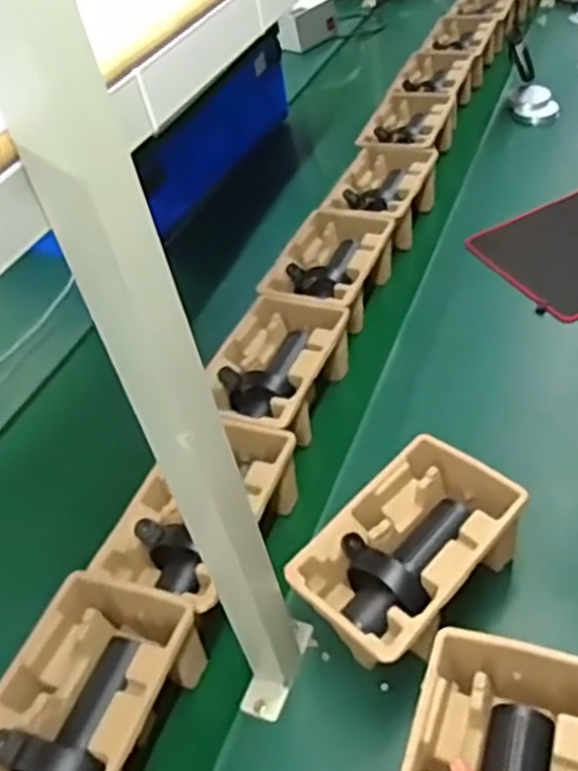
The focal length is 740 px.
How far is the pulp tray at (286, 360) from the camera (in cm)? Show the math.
Endpoints: (308, 299), (257, 422)
Actual size ≈ 18.1 cm
Size in the image = √((308 - 257)² + (422 - 299)²) = 133 px
Depth = focal length · actual size / size in the image = 740 · 18.1 / 133 = 100.7 cm
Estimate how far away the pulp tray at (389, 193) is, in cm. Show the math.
Endpoints: (437, 161), (393, 239)
Actual size ≈ 16.2 cm
Size in the image = √((437 - 393)² + (239 - 161)²) = 90 px
Depth = focal length · actual size / size in the image = 740 · 16.2 / 90 = 133.2 cm
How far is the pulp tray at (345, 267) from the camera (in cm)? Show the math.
Endpoints: (393, 227), (348, 330)
Actual size ≈ 17.8 cm
Size in the image = √((393 - 348)² + (330 - 227)²) = 112 px
Depth = focal length · actual size / size in the image = 740 · 17.8 / 112 = 117.6 cm
